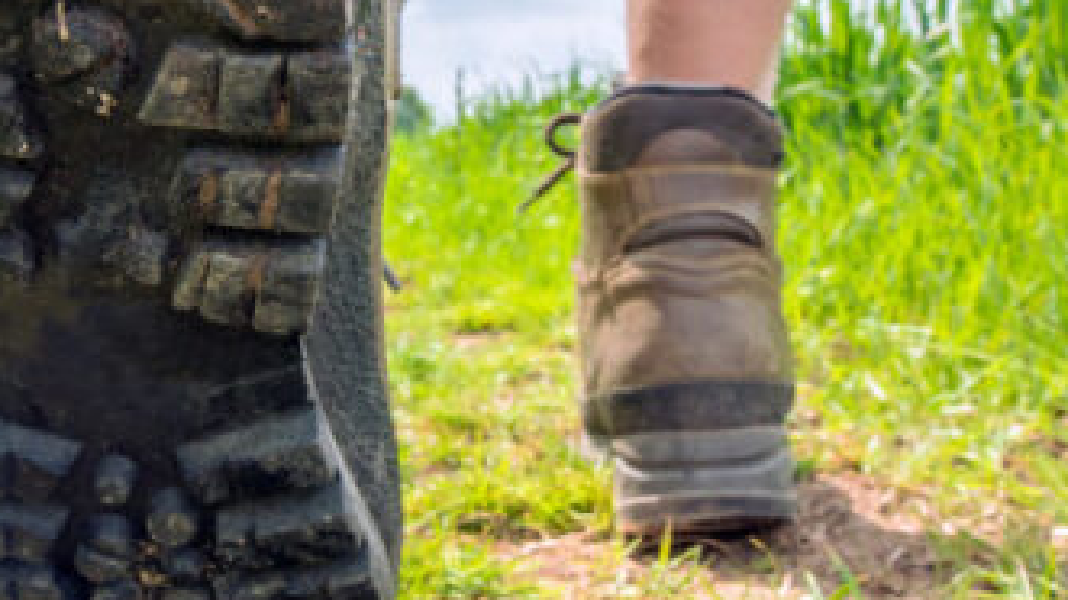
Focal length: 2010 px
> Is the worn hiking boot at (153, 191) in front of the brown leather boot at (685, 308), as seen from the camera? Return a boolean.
True
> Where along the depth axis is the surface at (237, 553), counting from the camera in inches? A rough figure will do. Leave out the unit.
20
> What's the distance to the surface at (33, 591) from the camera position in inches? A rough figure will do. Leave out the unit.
20
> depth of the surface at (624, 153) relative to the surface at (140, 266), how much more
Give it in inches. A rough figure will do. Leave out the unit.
10
